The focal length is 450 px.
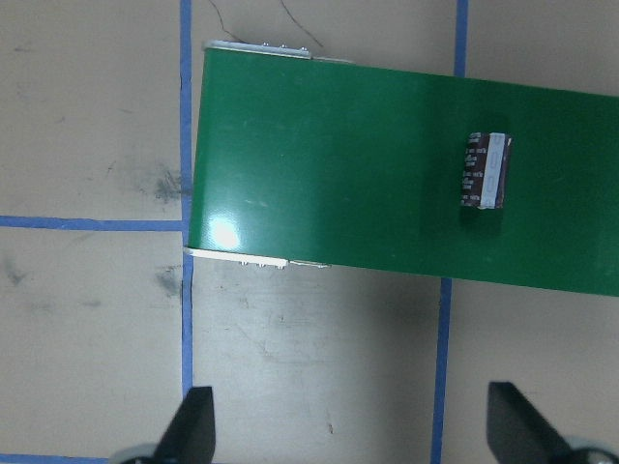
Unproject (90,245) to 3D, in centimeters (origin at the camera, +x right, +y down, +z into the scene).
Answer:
(-21.0, 1.3, 42.0)

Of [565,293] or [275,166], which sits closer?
[275,166]

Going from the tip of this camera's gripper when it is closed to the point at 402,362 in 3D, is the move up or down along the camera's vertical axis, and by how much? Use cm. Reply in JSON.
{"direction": "down", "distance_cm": 6.7}

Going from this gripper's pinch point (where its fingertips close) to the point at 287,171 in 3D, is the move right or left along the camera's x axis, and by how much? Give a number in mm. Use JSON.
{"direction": "left", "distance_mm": 32}

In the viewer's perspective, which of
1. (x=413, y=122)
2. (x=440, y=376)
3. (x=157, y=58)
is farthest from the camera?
(x=440, y=376)

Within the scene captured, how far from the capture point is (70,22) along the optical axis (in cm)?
40.0

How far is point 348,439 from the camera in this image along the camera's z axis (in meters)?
0.44

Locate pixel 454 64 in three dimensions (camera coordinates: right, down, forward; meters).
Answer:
(0.125, -0.149, 0.398)

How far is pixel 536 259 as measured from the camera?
1.146ft

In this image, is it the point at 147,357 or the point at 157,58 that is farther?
the point at 147,357

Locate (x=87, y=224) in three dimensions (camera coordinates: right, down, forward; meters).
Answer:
(-0.212, -0.006, 0.418)

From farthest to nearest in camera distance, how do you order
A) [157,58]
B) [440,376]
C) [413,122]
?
[440,376]
[157,58]
[413,122]

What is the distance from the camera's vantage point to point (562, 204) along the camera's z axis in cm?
34.8

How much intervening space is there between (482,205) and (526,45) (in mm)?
174

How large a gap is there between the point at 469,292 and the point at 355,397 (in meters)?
0.15

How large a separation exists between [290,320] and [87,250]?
202 millimetres

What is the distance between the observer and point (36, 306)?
1.402 ft

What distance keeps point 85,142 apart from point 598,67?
468mm

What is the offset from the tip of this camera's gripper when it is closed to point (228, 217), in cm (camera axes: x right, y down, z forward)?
(-7.7, -6.9, 18.4)

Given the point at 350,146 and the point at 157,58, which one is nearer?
the point at 350,146

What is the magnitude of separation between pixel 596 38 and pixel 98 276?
503 mm

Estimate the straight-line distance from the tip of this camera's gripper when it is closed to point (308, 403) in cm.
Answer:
29.4

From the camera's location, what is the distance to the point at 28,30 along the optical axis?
40.1cm

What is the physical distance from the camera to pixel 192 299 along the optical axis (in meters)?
0.42

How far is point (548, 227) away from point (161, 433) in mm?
400

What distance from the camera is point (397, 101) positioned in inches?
13.34

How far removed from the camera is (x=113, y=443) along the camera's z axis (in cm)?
44.1
